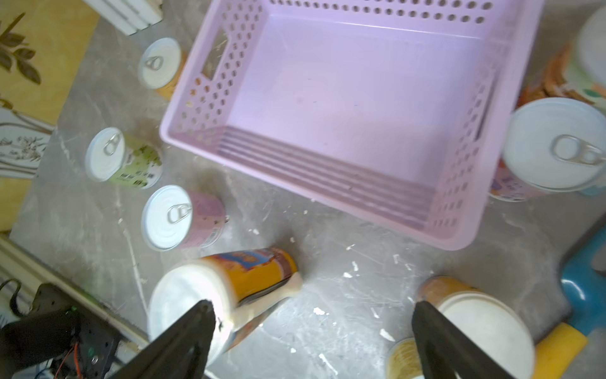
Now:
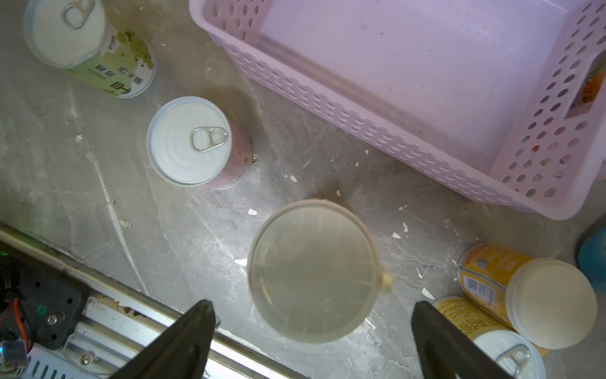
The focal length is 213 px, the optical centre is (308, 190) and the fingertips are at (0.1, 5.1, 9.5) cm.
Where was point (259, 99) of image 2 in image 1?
[228, 172]
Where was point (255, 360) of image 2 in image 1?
out of view
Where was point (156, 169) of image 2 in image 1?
[147, 240]
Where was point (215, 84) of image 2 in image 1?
[199, 167]
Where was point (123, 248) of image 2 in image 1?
[142, 300]
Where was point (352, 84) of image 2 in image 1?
[297, 147]
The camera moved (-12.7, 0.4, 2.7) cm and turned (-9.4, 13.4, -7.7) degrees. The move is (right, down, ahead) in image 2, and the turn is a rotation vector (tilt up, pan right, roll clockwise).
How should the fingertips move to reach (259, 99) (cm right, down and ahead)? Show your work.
Same point in image 1: (228, 172)
Lens distortion: small
Corrected for the turn = (228, 172) rotated by (9.4, -13.4, 7.7) degrees = (167, 115)
Parallax in x = 167 - 259 = -92 px
Pixels from centre = 167 - 308 = -141 px
Depth = (focal length · move right - pixels from centre · move ahead) / parallax = (213 · (-12.7) - (-141) · 2.7) / (-92) = (-2705.1 - (-380.7)) / (-92) = -2324.4 / (-92) = 25.3 cm
Right of the camera ≈ -5.8 cm
Down from the camera ≈ -10.1 cm
From the fingertips = (right, down, depth) - fingertips = (-5.8, -10.1, 25.3) - (0.1, 5.1, 9.5) = (-5.9, -15.2, 15.8) cm
Between the fingers? no
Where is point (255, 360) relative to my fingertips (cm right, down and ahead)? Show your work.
Same point in image 1: out of view, so can't triangulate
Depth by eye ≈ 24.5 cm
Right of the camera ≈ -6.2 cm
Down from the camera ≈ 18.3 cm
From the fingertips = (right, down, depth) - fingertips = (-6.2, 18.3, 24.5) - (0.1, 5.1, 9.5) = (-6.3, 13.2, 15.0) cm
Between the fingers? no
